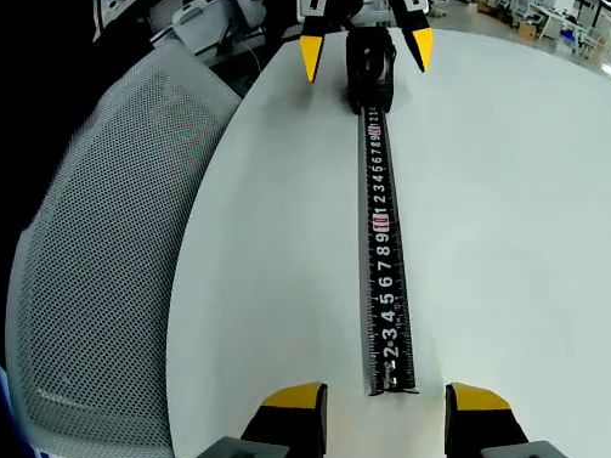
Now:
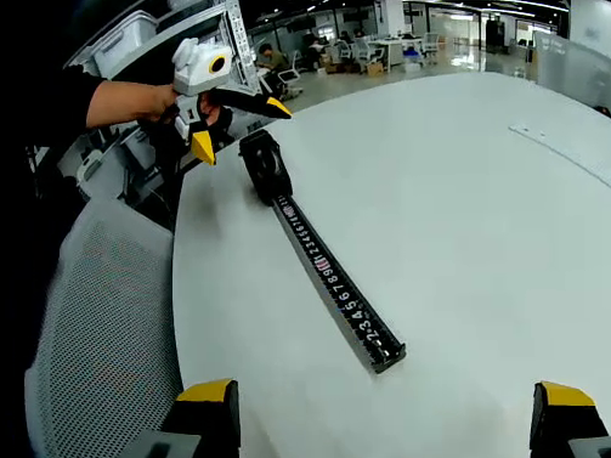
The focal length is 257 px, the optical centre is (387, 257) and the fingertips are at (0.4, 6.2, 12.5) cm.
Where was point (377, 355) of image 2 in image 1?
[381, 376]
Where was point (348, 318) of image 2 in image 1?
[374, 313]
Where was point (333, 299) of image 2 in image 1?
[370, 279]
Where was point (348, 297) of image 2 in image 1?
[389, 285]
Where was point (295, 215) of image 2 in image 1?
[379, 140]
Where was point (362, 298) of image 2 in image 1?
[404, 298]
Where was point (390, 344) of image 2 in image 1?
[403, 375]
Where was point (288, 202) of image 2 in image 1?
[379, 119]
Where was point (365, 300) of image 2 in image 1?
[405, 303]
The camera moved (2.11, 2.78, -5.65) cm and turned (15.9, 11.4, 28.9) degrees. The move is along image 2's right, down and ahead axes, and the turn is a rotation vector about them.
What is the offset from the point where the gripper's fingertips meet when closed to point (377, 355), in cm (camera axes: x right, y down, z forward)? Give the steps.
In image 1: (381, 376)
Lens distortion: small
Corrected for the turn = (381, 376) rotated by (-15.9, -11.4, -28.9) degrees = (415, 474)
Disparity in y = 474 - 355 = 119 px
Pixels from centre = 474 - 257 = 217 px
Depth = (focal length * move down - pixels from centre * move ahead) / disparity = (257 * 2.78 - 217 * (-5.65)) / 119 = (714.46 - (-1226.05)) / 119 = 1940.51 / 119 = 16.3 cm
Right of the camera ≈ -0.7 cm
Down from the camera ≈ 6.5 cm
Offset = (right, down, depth) - fingertips = (-0.7, 6.5, 16.3) - (0.4, 6.2, 12.5) = (-1.1, 0.3, 3.8) cm
Between the fingers? no
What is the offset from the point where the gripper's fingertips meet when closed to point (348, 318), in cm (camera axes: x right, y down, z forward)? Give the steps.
In image 1: (374, 313)
Lens distortion: small
Corrected for the turn = (374, 313) rotated by (-15.9, -11.4, -28.9) degrees = (371, 407)
Disparity in y = 407 - 318 = 89 px
Pixels from centre = 407 - 257 = 150 px
Depth = (focal length * move down - pixels from centre * move ahead) / disparity = (257 * 2.78 - 150 * (-5.65)) / 89 = (714.46 - (-847.5)) / 89 = 1561.96 / 89 = 17.6 cm
Right of the camera ≈ -2.8 cm
Down from the camera ≈ 4.3 cm
Offset = (right, down, depth) - fingertips = (-2.8, 4.3, 17.6) - (0.4, 6.2, 12.5) = (-3.2, -1.9, 5.1) cm
Between the fingers? no
